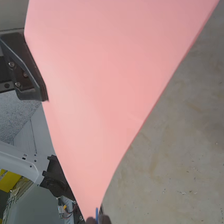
Question: Find the depth of the surface at (77, 91). (Unit: cm)
Answer: 9.2 cm.

Question: Please determine whether the surface at (14, 214) is closer to the camera than the surface at (88, 114).
Answer: Nope.

Question: I'm checking: the surface at (208, 119) further than 93 cm from the camera?
Answer: Nope.

Question: For my depth test, please say which of the surface at (32, 89) and the surface at (60, 48) is the farther object.
Answer: The surface at (32, 89).

